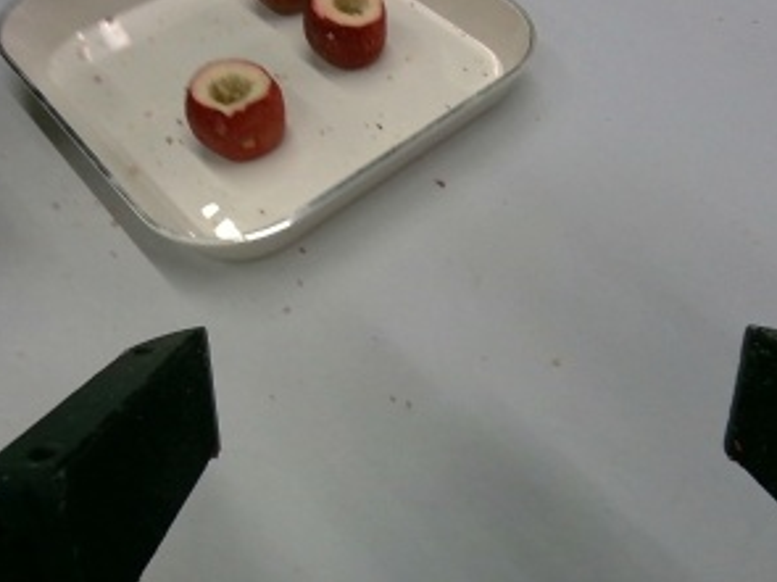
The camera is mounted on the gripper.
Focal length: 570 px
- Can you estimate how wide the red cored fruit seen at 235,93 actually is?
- The true width of the red cored fruit seen at 235,93 is 0.03 m.
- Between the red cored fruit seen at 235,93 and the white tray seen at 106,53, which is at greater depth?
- Of the pair the red cored fruit seen at 235,93 and the white tray seen at 106,53, the one farther out is the white tray.
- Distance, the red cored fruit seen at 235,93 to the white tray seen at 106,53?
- Measured point to point, the red cored fruit seen at 235,93 and the white tray seen at 106,53 are 0.07 m apart.
